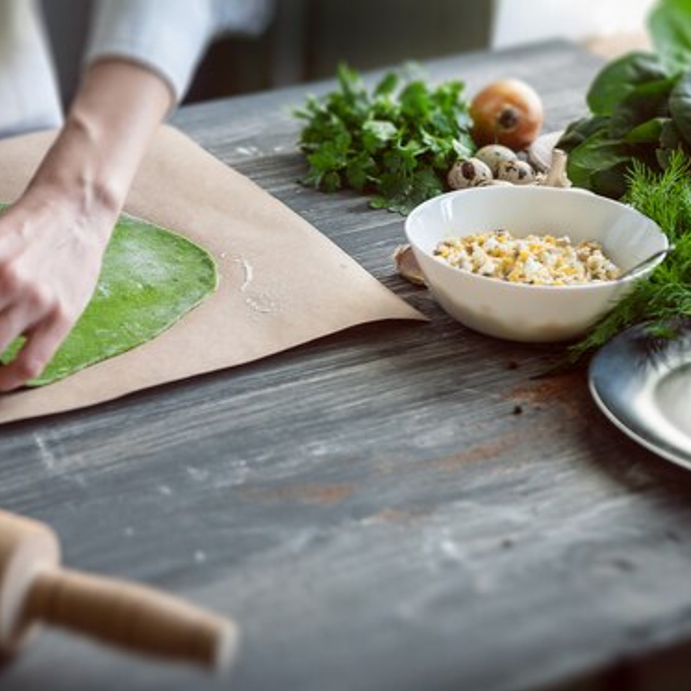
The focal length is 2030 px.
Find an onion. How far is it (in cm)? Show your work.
Location: (506, 113)
Endpoints: (471, 117), (541, 110)
Apparent size = √((541 − 471)² + (117 − 110)²) = 70 px
True size ≈ 5.1 cm
Depth = focal length × true size / apparent size = 2030 × 5.1 / 70 = 147.9 cm
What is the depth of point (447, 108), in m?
1.472
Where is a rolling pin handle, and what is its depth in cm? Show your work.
Location: (132, 617)
Endpoints: (30, 590), (236, 647)
Apparent size = √((236 − 30)² + (647 − 590)²) = 214 px
True size ≈ 10.2 cm
Depth = focal length × true size / apparent size = 2030 × 10.2 / 214 = 96.8 cm
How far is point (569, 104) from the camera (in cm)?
159.7
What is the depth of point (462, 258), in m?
1.252
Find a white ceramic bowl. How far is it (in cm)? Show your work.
Location: (530, 221)
Endpoints: (417, 258), (660, 260)
Apparent size = √((660 − 417)² + (260 − 258)²) = 243 px
True size ≈ 15.1 cm
Depth = focal length × true size / apparent size = 2030 × 15.1 / 243 = 126.1 cm
